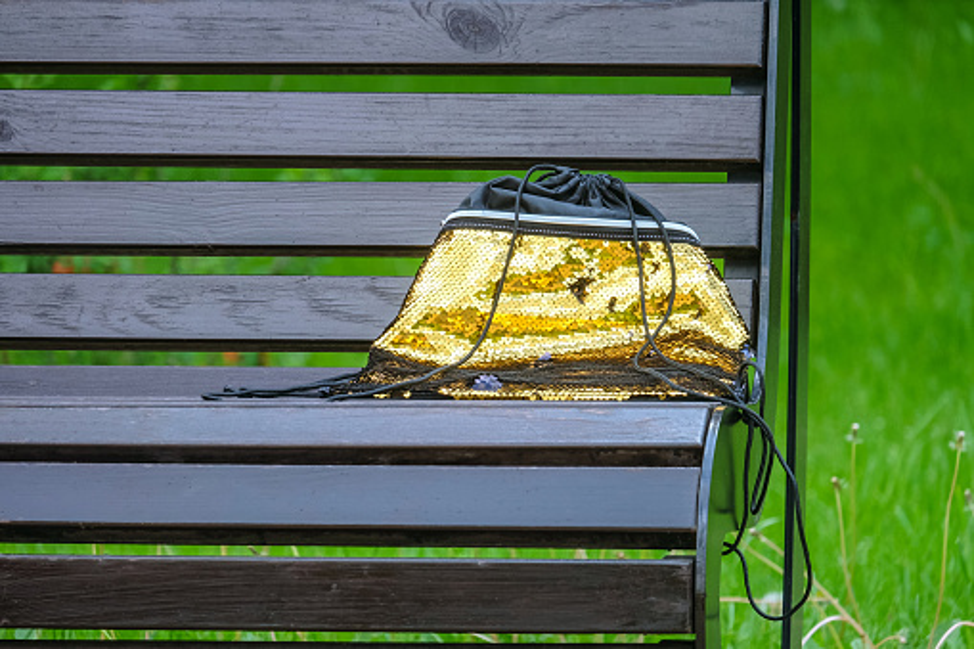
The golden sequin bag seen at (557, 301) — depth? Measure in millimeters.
1645mm.
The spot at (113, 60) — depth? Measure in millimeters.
2020mm.
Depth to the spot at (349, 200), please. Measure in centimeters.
200cm.
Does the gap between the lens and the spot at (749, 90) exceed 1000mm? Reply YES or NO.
YES.
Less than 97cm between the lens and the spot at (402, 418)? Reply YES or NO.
NO.
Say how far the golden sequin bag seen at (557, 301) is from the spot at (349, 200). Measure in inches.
17in.
